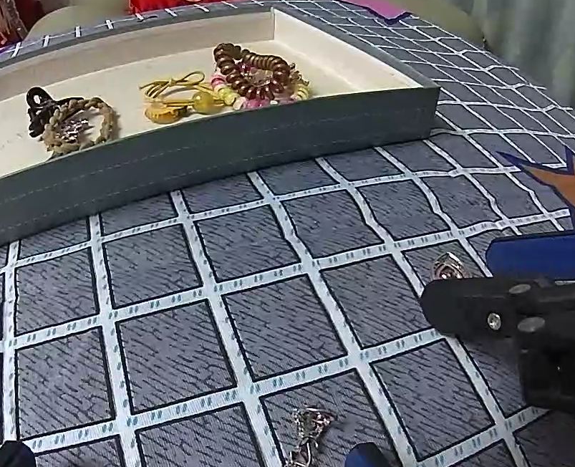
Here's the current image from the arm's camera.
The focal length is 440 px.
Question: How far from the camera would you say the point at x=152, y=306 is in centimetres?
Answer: It's about 15.1 centimetres away.

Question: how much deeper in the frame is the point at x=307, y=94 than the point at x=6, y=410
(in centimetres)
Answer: About 16.4 centimetres.

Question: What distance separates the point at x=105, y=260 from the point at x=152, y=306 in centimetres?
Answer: That's roughly 3.3 centimetres.

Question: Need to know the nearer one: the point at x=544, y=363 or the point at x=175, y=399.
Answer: I'd say the point at x=544, y=363.

